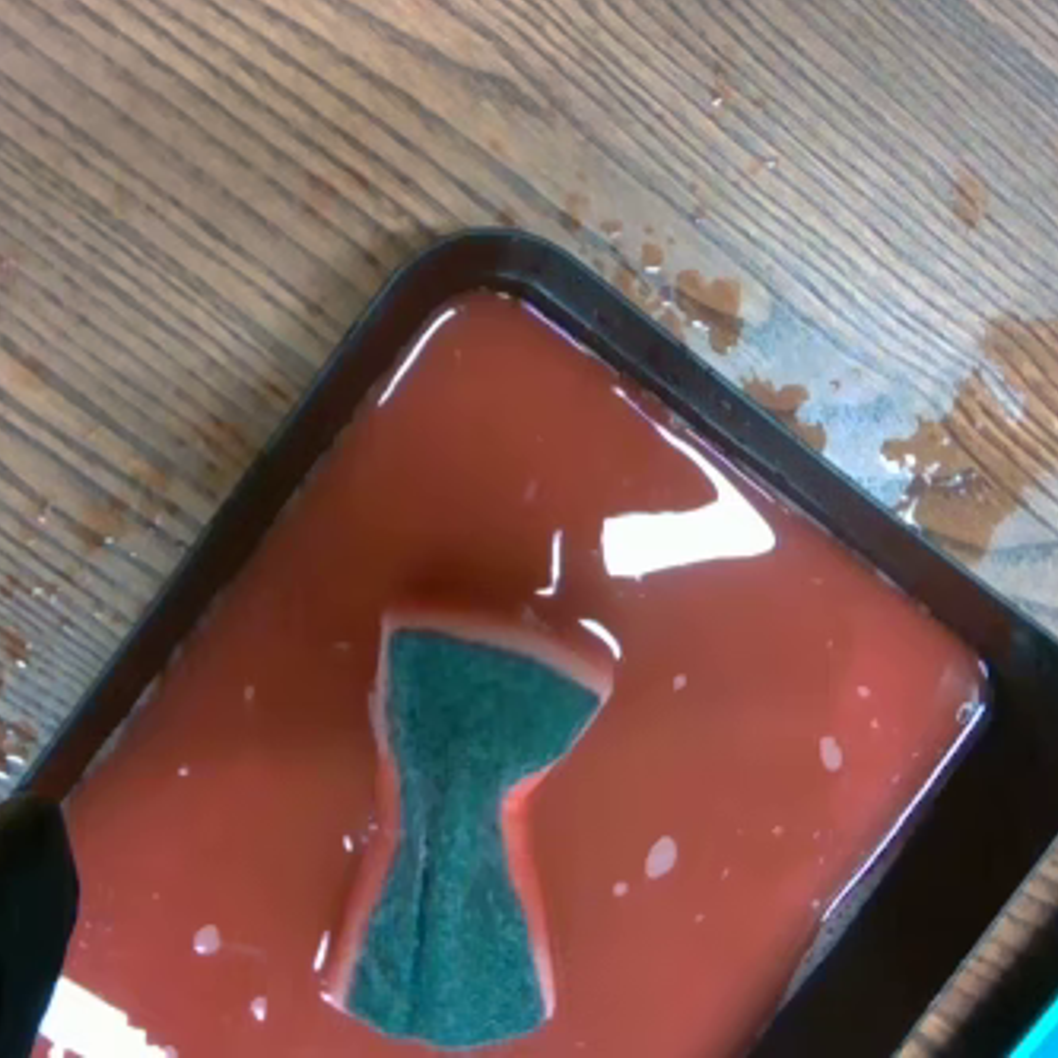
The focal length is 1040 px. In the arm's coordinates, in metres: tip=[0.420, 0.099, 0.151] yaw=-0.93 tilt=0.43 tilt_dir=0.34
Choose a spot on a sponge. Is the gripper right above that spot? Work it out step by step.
Sponge: pixel (490, 694)
Where the gripper would land: (485, 596)
Error right in the picture ≈ 0.000 m
Error up in the picture ≈ -0.017 m
Picture right, in the arm's axes = (cos(yaw), sin(yaw)) = (cos(-0.93), sin(-0.93)) = (0.598, -0.802)
Picture up, in the arm's axes = (-sin(yaw), cos(yaw)) = (0.802, 0.598)
Move = error right · picture right + error up · picture up = 0.000 · (0.598, -0.802) + (-0.017) · (0.802, 0.598) = (-0.014, -0.010) m
New position = tip + move = (0.420, 0.099) + (-0.014, -0.010) = (0.406, 0.089) m
Distance to move = √((-0.014)² + (-0.010)²) = 0.017 m
Lined up (within 0.02 m)? 0.017 < 0.02, so yes
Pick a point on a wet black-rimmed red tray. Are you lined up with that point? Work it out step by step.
Wet black-rimmed red tray: pixel (992, 818)
Where the gripper would land: (485, 596)
Error right in the picture ≈ 0.123 m
Error up in the picture ≈ -0.054 m
Picture right, in the arm's axes = (cos(yaw), sin(yaw)) = (cos(-0.93), sin(-0.93)) = (0.598, -0.802)
Picture up, in the arm's axes = (-sin(yaw), cos(yaw)) = (0.802, 0.598)
Move = error right · picture right + error up · picture up = 0.123 · (0.598, -0.802) + (-0.054) · (0.802, 0.598) = (0.030, -0.131) m
New position = tip + move = (0.420, 0.099) + (0.030, -0.131) = (0.450, -0.032) m
Distance to move = √(0.030² + (-0.131)²) = 0.134 m
Lined up (within 0.02 m)? 0.134 ≥ 0.02, so no
